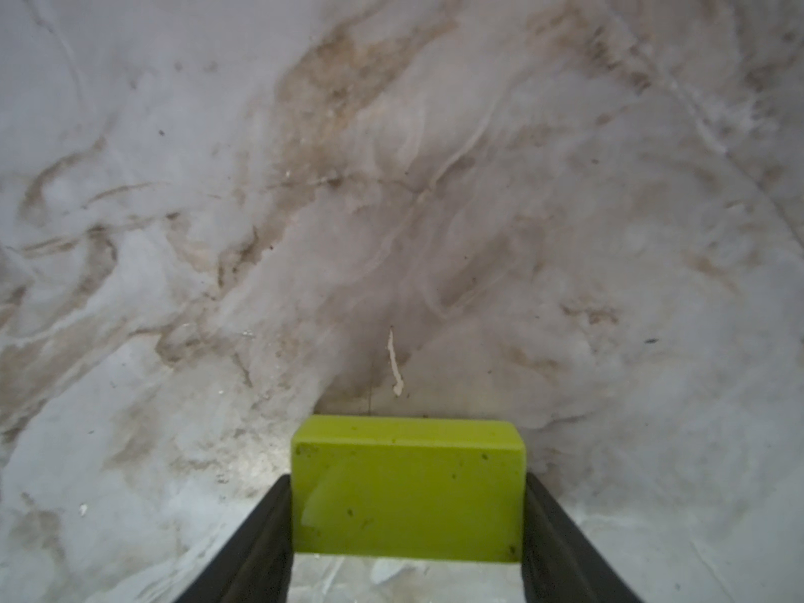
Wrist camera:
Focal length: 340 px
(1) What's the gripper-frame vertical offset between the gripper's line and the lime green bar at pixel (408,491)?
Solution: It's 0.9 cm up.
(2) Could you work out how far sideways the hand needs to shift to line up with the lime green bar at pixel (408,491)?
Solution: Just about 0.1 cm right.
